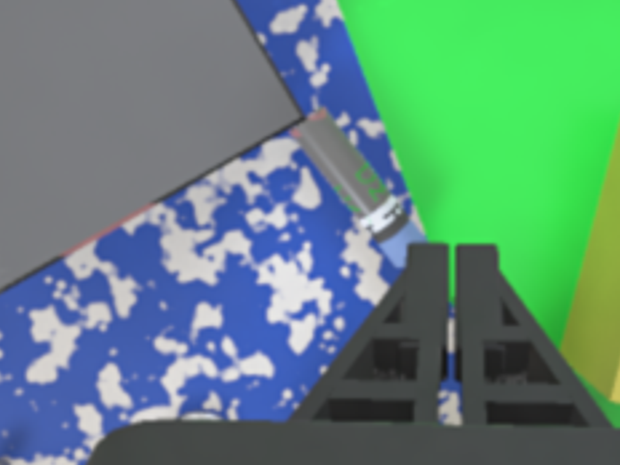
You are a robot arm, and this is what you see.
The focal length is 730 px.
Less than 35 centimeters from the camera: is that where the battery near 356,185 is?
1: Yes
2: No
1
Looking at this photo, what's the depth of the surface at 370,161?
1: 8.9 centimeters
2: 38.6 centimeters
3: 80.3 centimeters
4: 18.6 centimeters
4
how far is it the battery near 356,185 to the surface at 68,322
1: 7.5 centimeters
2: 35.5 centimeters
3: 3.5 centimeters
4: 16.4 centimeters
1
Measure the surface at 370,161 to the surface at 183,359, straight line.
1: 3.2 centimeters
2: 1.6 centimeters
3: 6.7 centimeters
3
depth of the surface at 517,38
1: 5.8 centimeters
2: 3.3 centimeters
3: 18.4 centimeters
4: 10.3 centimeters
3
